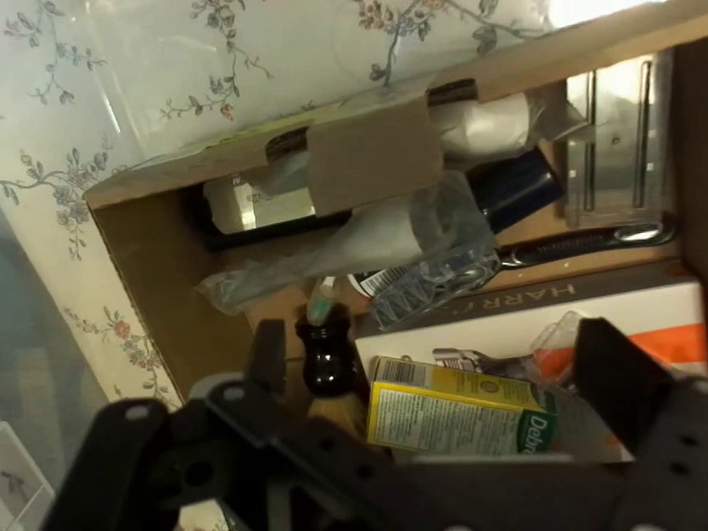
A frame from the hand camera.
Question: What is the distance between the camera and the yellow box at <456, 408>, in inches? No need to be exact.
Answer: Roughly 12 inches.

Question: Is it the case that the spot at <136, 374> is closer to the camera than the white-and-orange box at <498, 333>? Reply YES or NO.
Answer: NO

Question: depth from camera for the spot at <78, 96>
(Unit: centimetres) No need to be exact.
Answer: It's about 33 centimetres away.

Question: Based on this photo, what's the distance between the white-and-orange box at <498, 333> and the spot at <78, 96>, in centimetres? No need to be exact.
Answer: Approximately 29 centimetres.

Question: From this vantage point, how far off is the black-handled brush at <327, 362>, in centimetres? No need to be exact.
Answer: Roughly 34 centimetres.

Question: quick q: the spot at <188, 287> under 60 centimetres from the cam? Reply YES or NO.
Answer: YES

